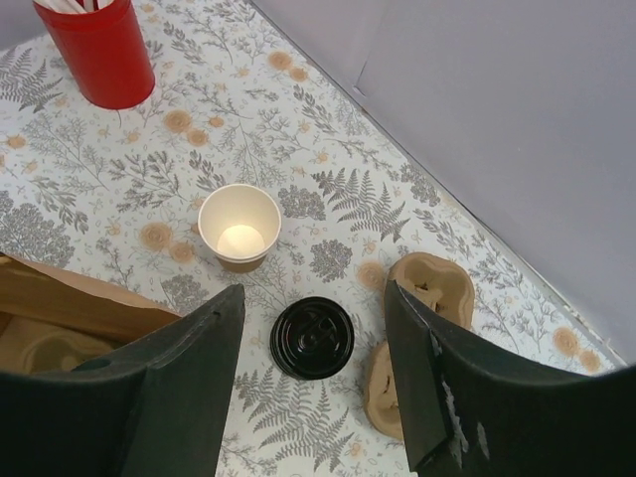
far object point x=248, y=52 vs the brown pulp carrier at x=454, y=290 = point x=248, y=52
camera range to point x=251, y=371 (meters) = 0.465
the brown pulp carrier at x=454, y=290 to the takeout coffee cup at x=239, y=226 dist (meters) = 0.286
